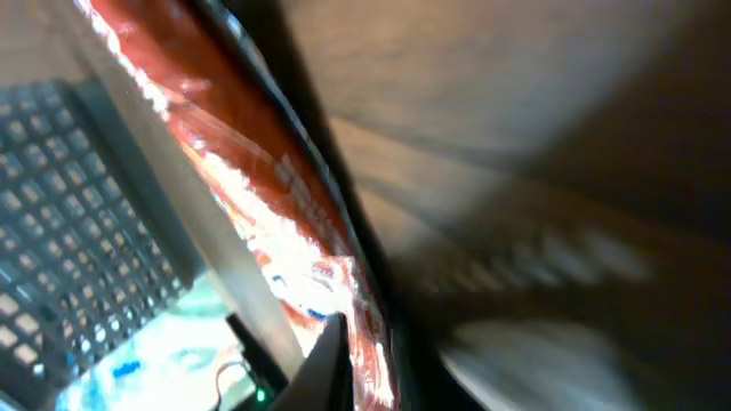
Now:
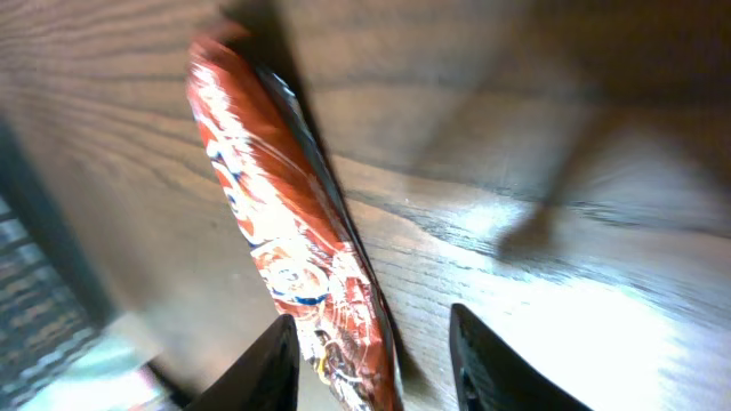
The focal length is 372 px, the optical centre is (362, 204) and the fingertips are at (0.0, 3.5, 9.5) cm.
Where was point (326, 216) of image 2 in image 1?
[310, 222]
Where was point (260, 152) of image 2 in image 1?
[196, 122]
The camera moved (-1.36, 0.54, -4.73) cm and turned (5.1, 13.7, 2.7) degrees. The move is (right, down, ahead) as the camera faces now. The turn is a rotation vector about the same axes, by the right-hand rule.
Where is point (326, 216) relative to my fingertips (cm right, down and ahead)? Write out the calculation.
Match in image 1: (310, 222)
Lens distortion: small
With the camera's turn undone = (310, 222) rotated by (-5.1, -13.7, -2.7) degrees = (215, 263)
Shift in x = 215 - 326 = -111 px
Pixels from centre = 215 - 362 = -147 px
Depth = (focal length · move right - pixels from centre · move ahead) / shift = (372 · (-1.36) - (-147) · (-4.73)) / (-111) = (-505.92 - 695.31) / (-111) = -1201.23 / (-111) = 10.8 cm
Right of the camera = (x - centre x) · depth / focal length = (326 - 362) · 10.8 / 372 = -1.0 cm
Down from the camera = (y - centre y) · depth / focal length = (216 - 204) · 10.8 / 372 = 0.3 cm
From the fingertips = (right, down, depth) - fingertips = (-1.0, 0.3, 10.8) - (0.0, 3.5, 9.5) = (-1.0, -3.2, 1.3) cm
Would closing now pinch that exact spot? no
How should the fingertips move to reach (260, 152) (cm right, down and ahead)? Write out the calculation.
Match in image 1: (196, 122)
Lens distortion: small
With the camera's turn undone = (196, 122) rotated by (-5.1, -13.7, -2.7) degrees = (74, 158)
Shift in x = 74 - 260 = -186 px
Pixels from centre = 74 - 362 = -288 px
Depth = (focal length · move right - pixels from centre · move ahead) / shift = (372 · (-1.36) - (-288) · (-4.73)) / (-186) = (-505.92 - 1362.24) / (-186) = -1868.16 / (-186) = 10.0 cm
Right of the camera = (x - centre x) · depth / focal length = (260 - 362) · 10.0 / 372 = -2.7 cm
Down from the camera = (y - centre y) · depth / focal length = (152 - 204) · 10.0 / 372 = -1.4 cm
From the fingertips = (right, down, depth) - fingertips = (-2.7, -1.4, 10.0) - (0.0, 3.5, 9.5) = (-2.7, -4.9, 0.5) cm
Would closing now pinch that exact spot? no
